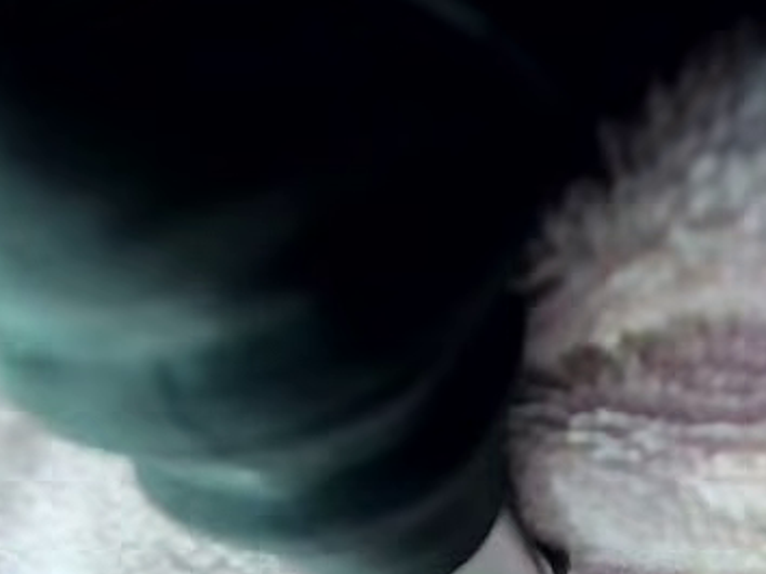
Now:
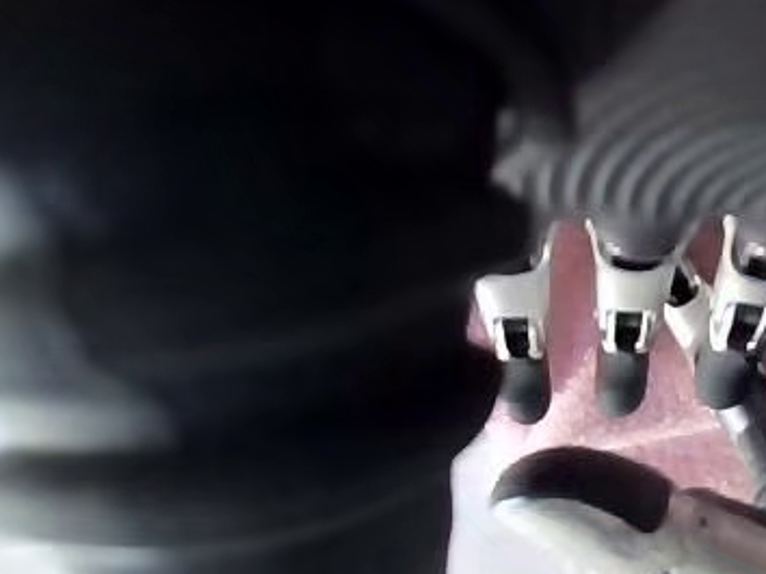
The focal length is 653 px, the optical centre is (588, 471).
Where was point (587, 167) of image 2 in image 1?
moved
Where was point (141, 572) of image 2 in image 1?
moved
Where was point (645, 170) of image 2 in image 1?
moved
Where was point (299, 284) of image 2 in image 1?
on the gripper
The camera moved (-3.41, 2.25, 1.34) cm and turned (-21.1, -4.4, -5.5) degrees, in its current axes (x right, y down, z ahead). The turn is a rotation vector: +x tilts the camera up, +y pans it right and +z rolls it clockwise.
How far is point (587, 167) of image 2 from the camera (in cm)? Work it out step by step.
Same point in image 1: it moved, so can't triangulate
Depth: about 8.0 cm
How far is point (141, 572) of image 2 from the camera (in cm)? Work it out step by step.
Same point in image 1: it moved, so can't triangulate
Depth: about 5.5 cm
